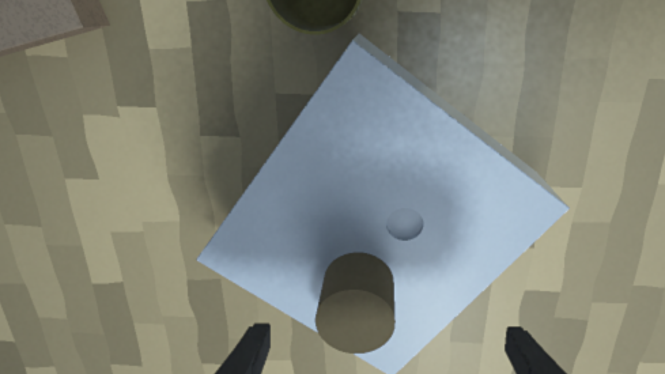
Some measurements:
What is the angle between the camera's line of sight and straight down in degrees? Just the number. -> 26
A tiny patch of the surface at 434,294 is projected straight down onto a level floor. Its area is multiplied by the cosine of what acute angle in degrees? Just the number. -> 0
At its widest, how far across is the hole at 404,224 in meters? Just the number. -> 0.02
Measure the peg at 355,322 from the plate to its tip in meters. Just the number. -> 0.03
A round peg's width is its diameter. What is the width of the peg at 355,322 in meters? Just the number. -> 0.04
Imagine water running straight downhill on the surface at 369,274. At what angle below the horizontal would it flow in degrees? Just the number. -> 90
